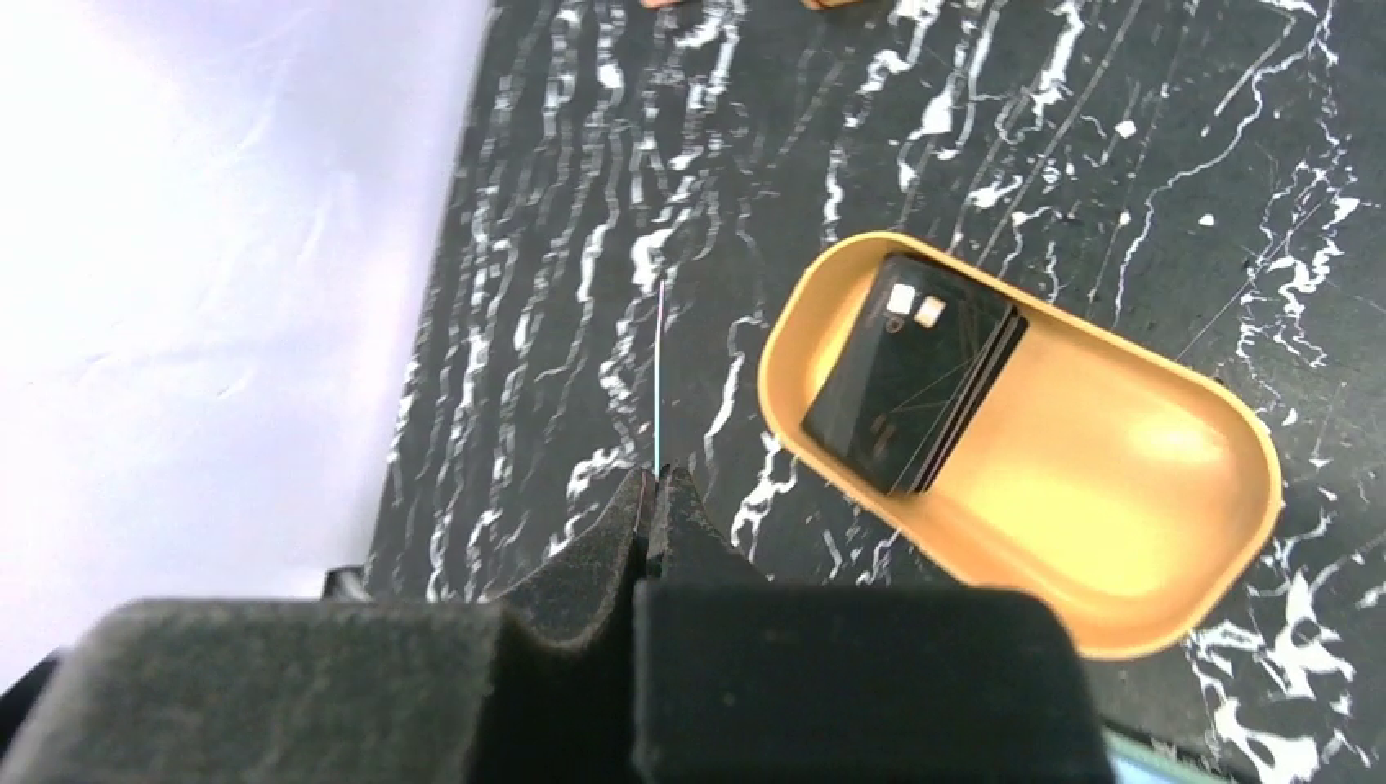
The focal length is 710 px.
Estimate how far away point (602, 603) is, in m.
0.08
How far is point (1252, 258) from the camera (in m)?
0.25
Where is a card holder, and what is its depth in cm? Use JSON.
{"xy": [935, 334], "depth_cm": 29.0}
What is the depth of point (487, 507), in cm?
53.0
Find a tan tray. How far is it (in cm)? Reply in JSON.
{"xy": [1099, 505], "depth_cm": 26.8}
